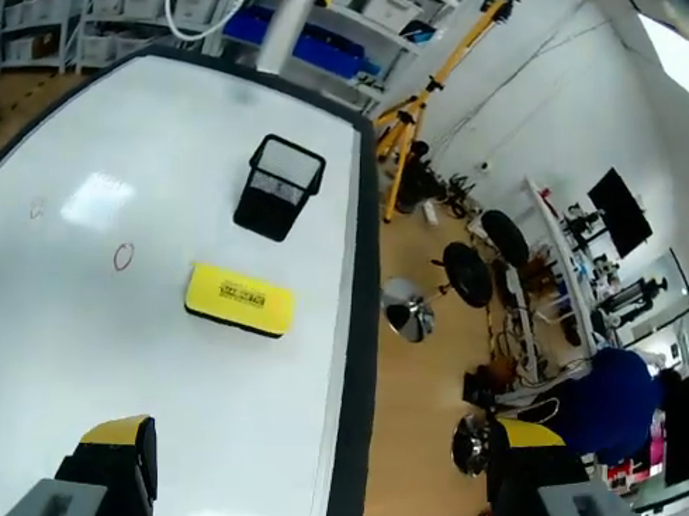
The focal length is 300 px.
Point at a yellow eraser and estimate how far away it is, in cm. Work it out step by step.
Pixel: (225, 295)
Endpoints: (188, 285), (291, 315)
Size in the image = √((291 - 188)² + (315 - 285)²) = 107 px
Real size ≈ 10.9 cm
Distance from the camera = focal length · real size / size in the image = 300 · 10.9 / 107 = 30.6 cm
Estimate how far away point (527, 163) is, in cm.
219.4
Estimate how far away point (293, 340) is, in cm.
32.2
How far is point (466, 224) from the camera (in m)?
2.43
